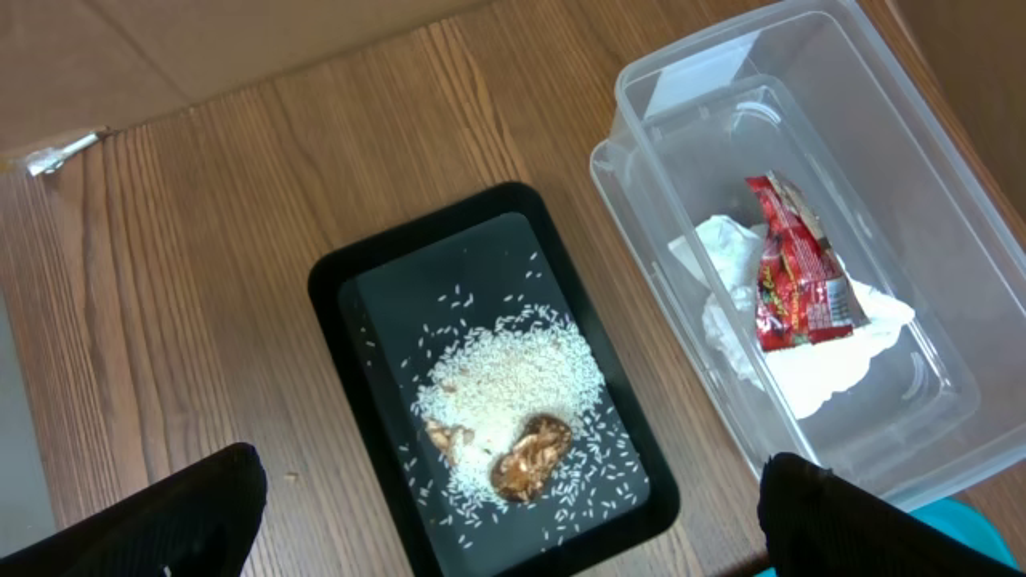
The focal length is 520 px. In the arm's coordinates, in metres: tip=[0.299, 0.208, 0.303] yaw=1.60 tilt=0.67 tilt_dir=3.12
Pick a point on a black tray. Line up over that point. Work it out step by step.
Black tray: pixel (475, 246)
Where the gripper would land: (494, 421)
Gap right in the picture ≈ -0.018 m
Gap up in the picture ≈ 0.138 m
Picture right, in the arm's axes = (cos(yaw), sin(yaw)) = (cos(1.60), sin(1.60)) = (-0.029, 1.000)
Picture up, in the arm's axes = (-sin(yaw), cos(yaw)) = (-1.000, -0.029)
Move = gap right × picture right + gap up × picture up = -0.018 × (-0.029, 1.000) + 0.138 × (-1.000, -0.029) = (-0.137, -0.022) m
Target = tip + move = (0.299, 0.208) + (-0.137, -0.022) = (0.162, 0.186) m
Distance to move = √((-0.137)² + (-0.022)²) = 0.139 m
Already lined up (within 0.02 m)? 0.139 ≥ 0.02, so no
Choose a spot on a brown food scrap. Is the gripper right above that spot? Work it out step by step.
Brown food scrap: pixel (521, 472)
Where the gripper would land: (494, 421)
Gap right in the picture ≈ 0.021 m
Gap up in the picture ≈ -0.036 m
Picture right, in the arm's axes = (cos(yaw), sin(yaw)) = (cos(1.60), sin(1.60)) = (-0.029, 1.000)
Picture up, in the arm's axes = (-sin(yaw), cos(yaw)) = (-1.000, -0.029)
Move = gap right × picture right + gap up × picture up = 0.021 × (-0.029, 1.000) + (-0.036) × (-1.000, -0.029) = (0.035, 0.022) m
Target = tip + move = (0.299, 0.208) + (0.035, 0.022) = (0.334, 0.230) m
Distance to move = √(0.035² + 0.022²) = 0.041 m
Lined up (within 0.02 m)? 0.041 ≥ 0.02, so no
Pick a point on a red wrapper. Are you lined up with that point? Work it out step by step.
Red wrapper: pixel (807, 306)
Where the gripper would land: (494, 421)
Gap right in the picture ≈ 0.214 m
Gap up in the picture ≈ 0.081 m
Picture right, in the arm's axes = (cos(yaw), sin(yaw)) = (cos(1.60), sin(1.60)) = (-0.029, 1.000)
Picture up, in the arm's axes = (-sin(yaw), cos(yaw)) = (-1.000, -0.029)
Move = gap right × picture right + gap up × picture up = 0.214 × (-0.029, 1.000) + 0.081 × (-1.000, -0.029) = (-0.087, 0.212) m
Target = tip + move = (0.299, 0.208) + (-0.087, 0.212) = (0.212, 0.420) m
Distance to move = √((-0.087)² + 0.212²) = 0.229 m
Lined up (within 0.02 m)? 0.229 ≥ 0.02, so no
